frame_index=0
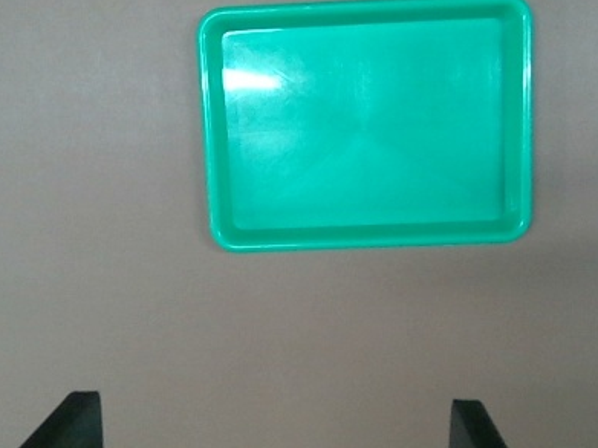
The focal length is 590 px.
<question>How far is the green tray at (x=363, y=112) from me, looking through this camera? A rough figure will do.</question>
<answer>Around 25 inches</answer>
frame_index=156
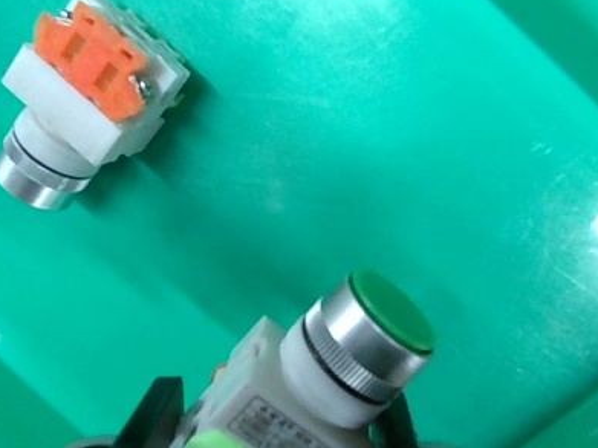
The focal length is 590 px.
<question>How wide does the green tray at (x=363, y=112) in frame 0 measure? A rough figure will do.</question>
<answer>Around 13 inches</answer>
